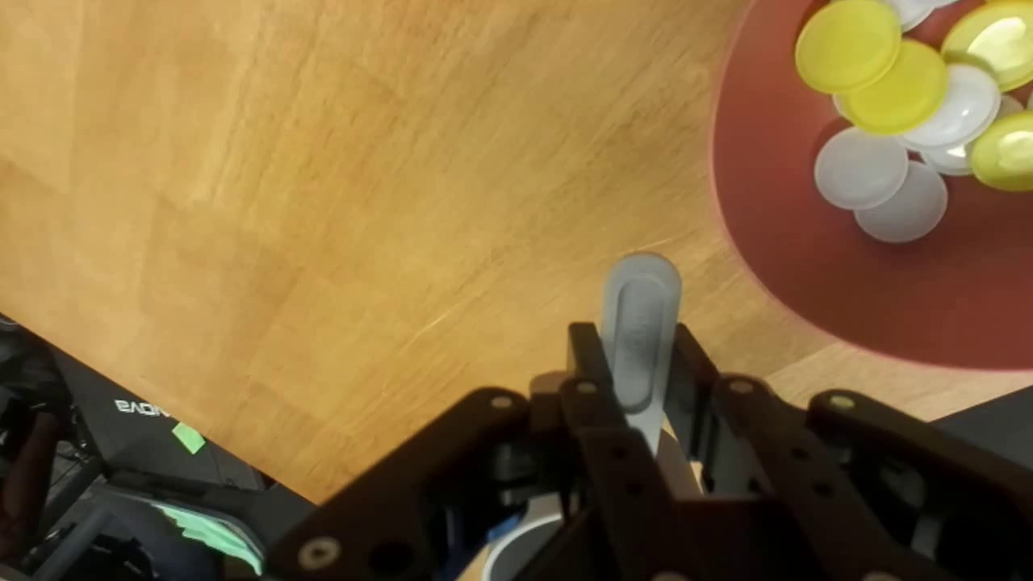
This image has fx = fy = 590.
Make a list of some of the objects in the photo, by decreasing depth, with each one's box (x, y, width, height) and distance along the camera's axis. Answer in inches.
- white plastic disc: [855, 161, 93, 83], 8.7 in
- white plastic disc: [814, 127, 94, 83], 8.6 in
- white plastic disc: [920, 94, 103, 83], 8.4 in
- red bowl: [712, 0, 321, 370], 8.3 in
- yellow plastic disc: [842, 40, 107, 95], 7.7 in
- white plastic disc: [899, 64, 102, 87], 7.7 in
- yellow plastic disc: [795, 0, 106, 94], 7.7 in

